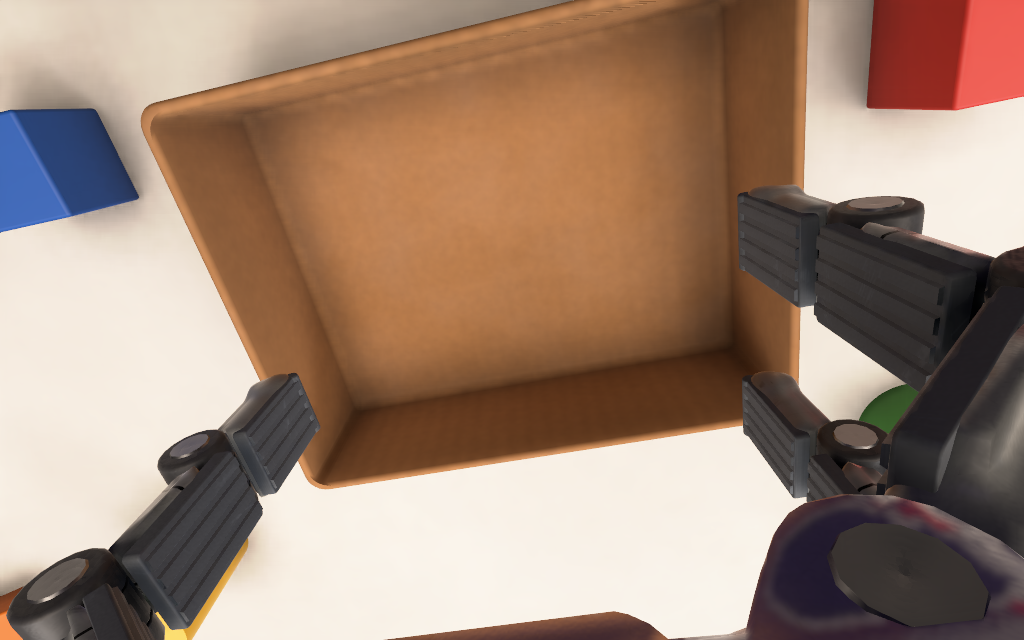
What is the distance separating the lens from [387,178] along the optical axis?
27.8 cm

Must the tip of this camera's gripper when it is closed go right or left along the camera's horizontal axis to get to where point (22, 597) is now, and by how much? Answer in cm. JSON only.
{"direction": "left", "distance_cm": 8.4}

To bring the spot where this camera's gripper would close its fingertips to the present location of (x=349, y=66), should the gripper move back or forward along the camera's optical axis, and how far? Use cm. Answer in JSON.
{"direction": "forward", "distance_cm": 4.3}

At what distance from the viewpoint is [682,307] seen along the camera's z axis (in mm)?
306

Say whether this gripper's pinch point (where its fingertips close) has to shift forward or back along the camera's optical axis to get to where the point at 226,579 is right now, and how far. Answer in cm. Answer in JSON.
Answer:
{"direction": "forward", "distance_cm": 22.5}

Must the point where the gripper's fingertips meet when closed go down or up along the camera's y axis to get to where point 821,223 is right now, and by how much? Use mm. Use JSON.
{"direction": "up", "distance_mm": 32}

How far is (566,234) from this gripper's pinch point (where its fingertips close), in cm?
15.9

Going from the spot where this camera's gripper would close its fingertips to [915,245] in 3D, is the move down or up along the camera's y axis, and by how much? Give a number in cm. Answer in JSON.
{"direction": "up", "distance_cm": 2.4}

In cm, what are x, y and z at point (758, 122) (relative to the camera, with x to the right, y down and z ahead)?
(11.1, -8.9, 22.4)

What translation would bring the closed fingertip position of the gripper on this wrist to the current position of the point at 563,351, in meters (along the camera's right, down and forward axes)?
(0.032, 0.008, 0.174)

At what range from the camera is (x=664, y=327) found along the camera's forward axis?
312 millimetres

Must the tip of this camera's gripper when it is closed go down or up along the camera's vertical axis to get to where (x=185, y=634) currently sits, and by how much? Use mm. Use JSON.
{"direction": "down", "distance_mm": 193}

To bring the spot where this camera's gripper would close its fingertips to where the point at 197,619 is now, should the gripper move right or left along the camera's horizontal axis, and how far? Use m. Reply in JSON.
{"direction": "left", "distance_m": 0.214}

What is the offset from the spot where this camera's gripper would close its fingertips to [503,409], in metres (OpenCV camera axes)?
(-0.006, 0.042, 0.156)

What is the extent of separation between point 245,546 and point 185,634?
0.076 m

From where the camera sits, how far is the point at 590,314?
1.015 ft

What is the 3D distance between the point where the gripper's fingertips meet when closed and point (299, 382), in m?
0.064

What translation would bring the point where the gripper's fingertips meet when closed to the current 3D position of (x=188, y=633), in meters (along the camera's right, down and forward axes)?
(-0.214, 0.194, 0.181)
